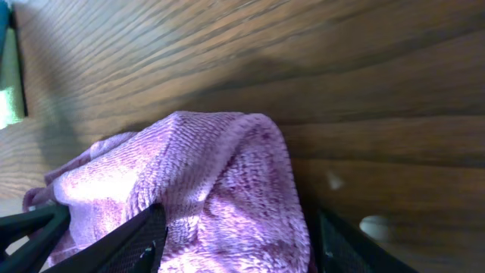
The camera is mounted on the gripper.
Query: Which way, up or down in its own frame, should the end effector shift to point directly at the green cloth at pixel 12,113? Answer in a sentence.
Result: For pointing at the green cloth at pixel 12,113, the required vertical shift in the end effector's frame is down.
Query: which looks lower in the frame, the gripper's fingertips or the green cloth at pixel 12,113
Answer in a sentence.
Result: The gripper's fingertips are lower in the frame.
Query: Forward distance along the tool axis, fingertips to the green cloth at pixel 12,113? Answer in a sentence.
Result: Only counting the approach direction, the green cloth at pixel 12,113 is forward of the fingertip plane by 20.9 cm.
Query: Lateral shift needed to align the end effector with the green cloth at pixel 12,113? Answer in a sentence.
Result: The sideways correction needed to align the end effector with the green cloth at pixel 12,113 is 28.1 cm left.
